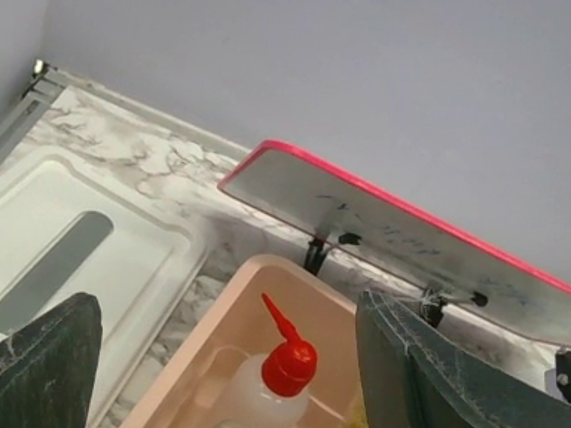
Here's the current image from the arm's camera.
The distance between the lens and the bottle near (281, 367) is 44.0 cm.
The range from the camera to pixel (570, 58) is 71.7 cm.
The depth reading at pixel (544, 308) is 55.8 cm.
